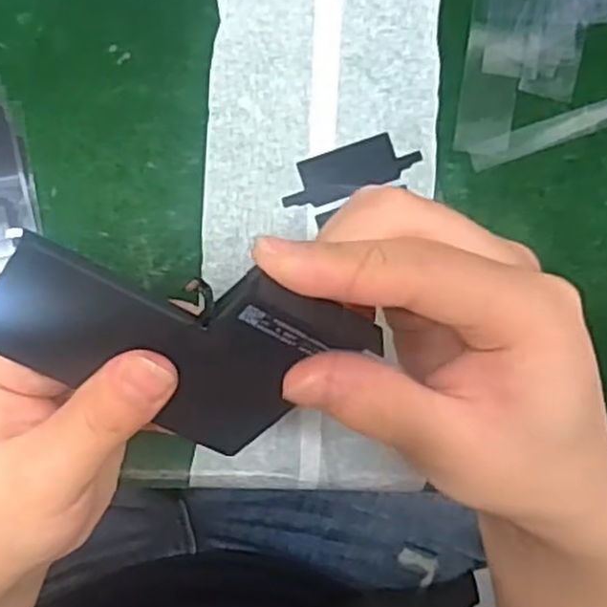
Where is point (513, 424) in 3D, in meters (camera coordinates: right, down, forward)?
(0.052, 0.032, 0.207)

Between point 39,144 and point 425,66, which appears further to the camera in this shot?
point 425,66

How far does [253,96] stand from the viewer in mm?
301

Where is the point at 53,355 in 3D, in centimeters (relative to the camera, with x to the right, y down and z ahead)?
(-6.9, 1.4, 19.7)

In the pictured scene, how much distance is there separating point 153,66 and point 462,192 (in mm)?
132

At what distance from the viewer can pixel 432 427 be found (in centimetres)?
20.4

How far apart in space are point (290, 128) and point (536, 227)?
0.353 ft

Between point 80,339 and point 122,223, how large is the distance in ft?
0.334

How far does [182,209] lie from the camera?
292mm

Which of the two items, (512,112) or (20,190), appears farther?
(512,112)

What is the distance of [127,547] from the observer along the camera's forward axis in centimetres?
46.9

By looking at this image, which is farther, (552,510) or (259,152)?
(259,152)

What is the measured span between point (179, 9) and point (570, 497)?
0.219m

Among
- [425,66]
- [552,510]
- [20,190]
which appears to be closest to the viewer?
[552,510]

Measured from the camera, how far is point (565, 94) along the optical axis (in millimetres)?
330

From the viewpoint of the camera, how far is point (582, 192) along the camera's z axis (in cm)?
33.2

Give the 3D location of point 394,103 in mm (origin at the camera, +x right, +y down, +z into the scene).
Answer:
(33, -79, 314)

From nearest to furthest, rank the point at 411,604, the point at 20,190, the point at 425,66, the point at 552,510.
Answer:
the point at 552,510
the point at 20,190
the point at 425,66
the point at 411,604

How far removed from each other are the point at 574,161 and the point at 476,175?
0.135 ft

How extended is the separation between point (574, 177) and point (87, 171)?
195mm

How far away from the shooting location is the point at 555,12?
33.0 cm

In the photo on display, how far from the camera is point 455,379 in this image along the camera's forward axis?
0.208m

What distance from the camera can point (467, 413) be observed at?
205mm
